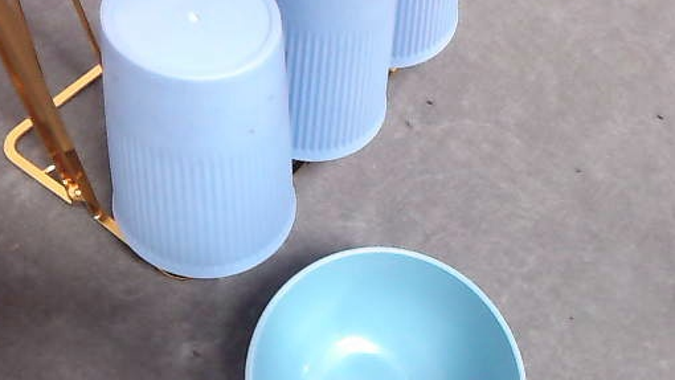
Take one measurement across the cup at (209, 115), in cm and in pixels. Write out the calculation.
Real span ≈ 6.4 cm
Edges: (106, 123), (288, 110)
Apparent span = √((288 - 106)² + (123 - 110)²) = 182 px
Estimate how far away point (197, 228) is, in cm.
23.8
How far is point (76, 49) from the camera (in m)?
0.365
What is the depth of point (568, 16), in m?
0.450
